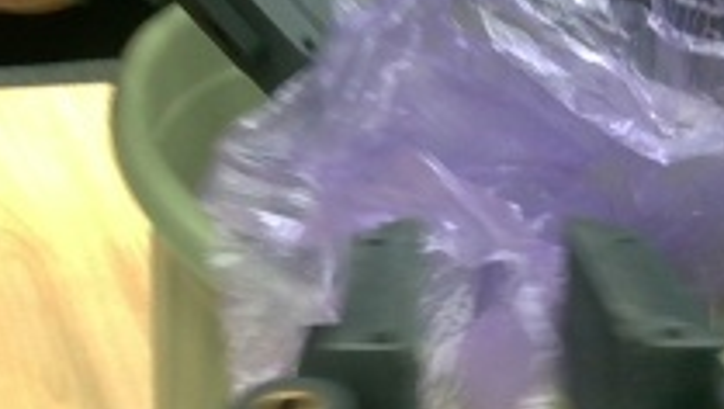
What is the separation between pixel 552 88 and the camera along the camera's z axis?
120 millimetres

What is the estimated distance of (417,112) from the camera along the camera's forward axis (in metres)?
0.118

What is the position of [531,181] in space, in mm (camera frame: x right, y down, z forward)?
(27, -4, 118)

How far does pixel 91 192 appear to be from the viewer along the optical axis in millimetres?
478

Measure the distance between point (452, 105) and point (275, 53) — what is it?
63mm

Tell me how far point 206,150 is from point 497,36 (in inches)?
6.67

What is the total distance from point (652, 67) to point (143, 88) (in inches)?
5.69

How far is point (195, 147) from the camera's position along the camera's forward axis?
26.5 cm

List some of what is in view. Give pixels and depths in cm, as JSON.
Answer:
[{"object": "bag", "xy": [666, 67], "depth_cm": 13.1}]

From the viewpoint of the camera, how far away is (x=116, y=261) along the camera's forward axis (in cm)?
43.6

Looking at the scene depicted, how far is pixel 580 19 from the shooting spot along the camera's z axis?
0.437 feet

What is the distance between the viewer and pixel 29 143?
1.642 feet

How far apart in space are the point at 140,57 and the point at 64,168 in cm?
28.8

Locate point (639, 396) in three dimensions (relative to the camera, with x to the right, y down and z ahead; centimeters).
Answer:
(2.7, 1.9, 7.0)

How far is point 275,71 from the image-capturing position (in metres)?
0.172
